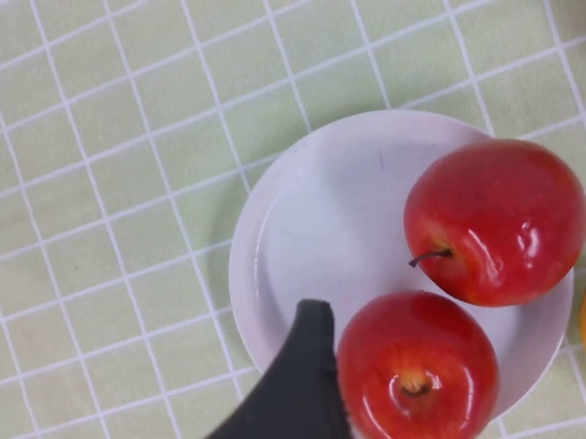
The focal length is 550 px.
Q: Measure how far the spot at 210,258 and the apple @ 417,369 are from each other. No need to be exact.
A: 15 centimetres
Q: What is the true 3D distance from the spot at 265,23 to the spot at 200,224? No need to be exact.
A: 13 centimetres
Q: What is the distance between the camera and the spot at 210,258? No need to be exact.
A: 35 centimetres
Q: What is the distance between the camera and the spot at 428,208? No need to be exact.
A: 26 centimetres
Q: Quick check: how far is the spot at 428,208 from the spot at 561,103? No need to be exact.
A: 11 centimetres
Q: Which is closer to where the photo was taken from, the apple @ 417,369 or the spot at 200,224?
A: The apple @ 417,369
